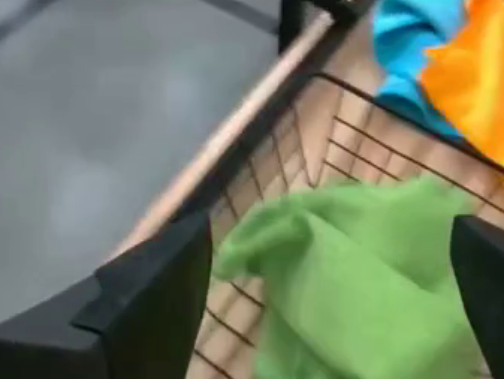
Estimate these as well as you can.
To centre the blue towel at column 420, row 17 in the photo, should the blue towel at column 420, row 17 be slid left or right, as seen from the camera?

Left

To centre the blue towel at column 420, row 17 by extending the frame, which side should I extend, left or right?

Right

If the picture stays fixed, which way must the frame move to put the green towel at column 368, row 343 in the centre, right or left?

Right

